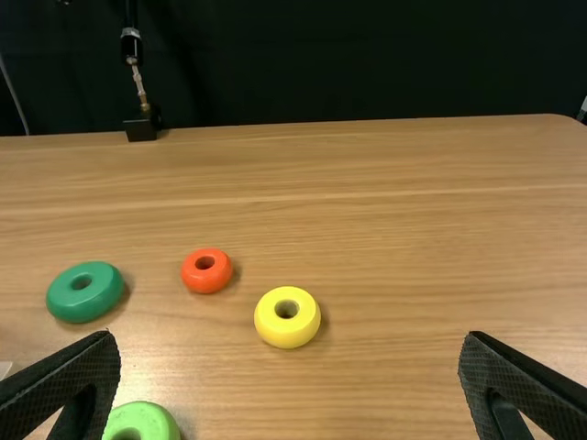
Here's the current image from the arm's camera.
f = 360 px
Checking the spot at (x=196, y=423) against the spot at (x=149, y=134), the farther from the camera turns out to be the spot at (x=149, y=134).
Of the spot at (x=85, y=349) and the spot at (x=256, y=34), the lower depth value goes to the spot at (x=85, y=349).
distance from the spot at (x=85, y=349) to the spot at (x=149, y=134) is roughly 21.3 inches
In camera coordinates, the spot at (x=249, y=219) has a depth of 15.2 inches.
